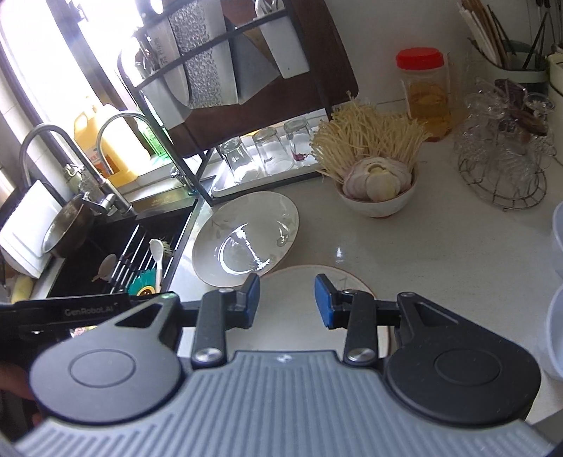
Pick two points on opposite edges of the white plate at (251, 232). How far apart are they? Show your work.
True size ≈ 18.1 cm
Opposite edges: (192, 263), (298, 213)
Size in pixels = √((298 - 192)² + (263 - 213)²) = 117 px
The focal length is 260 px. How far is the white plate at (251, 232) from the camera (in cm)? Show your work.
Depth = focal length × true size / size in pixels = 260 × 18.1 / 117 = 40.2 cm
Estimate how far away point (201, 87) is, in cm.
36.0
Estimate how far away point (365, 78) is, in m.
0.449
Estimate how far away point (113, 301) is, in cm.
14.3
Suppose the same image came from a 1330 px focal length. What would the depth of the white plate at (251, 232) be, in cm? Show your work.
Depth = focal length × true size / size in pixels = 1330 × 18.1 / 117 = 205.8 cm
